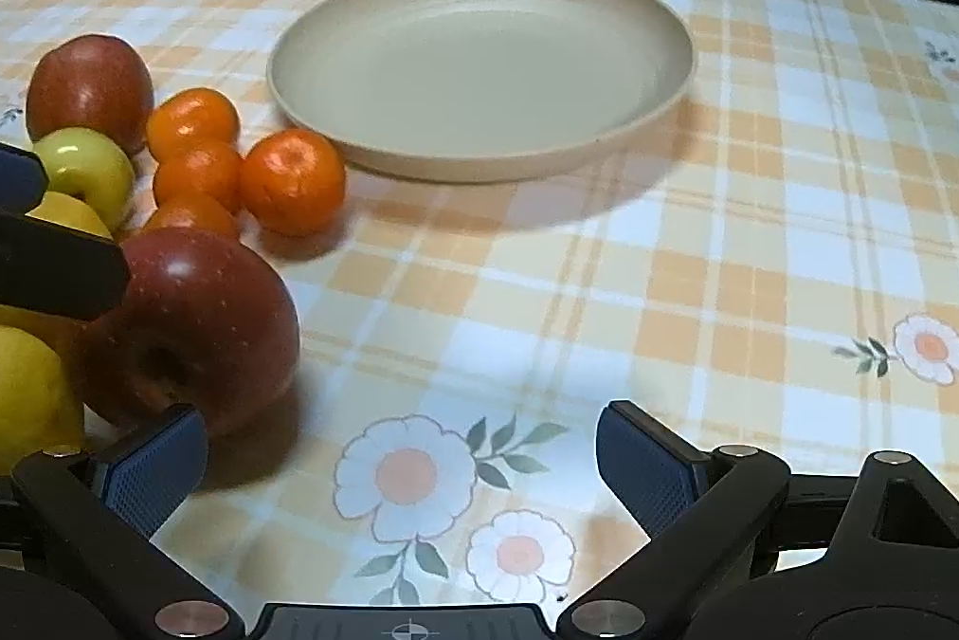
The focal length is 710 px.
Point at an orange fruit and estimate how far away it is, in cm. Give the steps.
Position in the image: (294, 171)
Opposite edges: (293, 129), (293, 235)
Apparent size = 235 - 129 = 106 px
True size: about 3.9 cm
Distance from the camera = focal length * true size / apparent size = 710 * 3.9 / 106 = 26.1 cm
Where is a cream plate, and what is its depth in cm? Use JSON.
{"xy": [452, 72], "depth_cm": 33.3}
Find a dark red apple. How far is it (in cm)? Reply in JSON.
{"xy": [94, 81], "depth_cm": 28.0}
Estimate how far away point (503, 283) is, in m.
0.236
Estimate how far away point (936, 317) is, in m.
0.195
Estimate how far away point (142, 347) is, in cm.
17.2
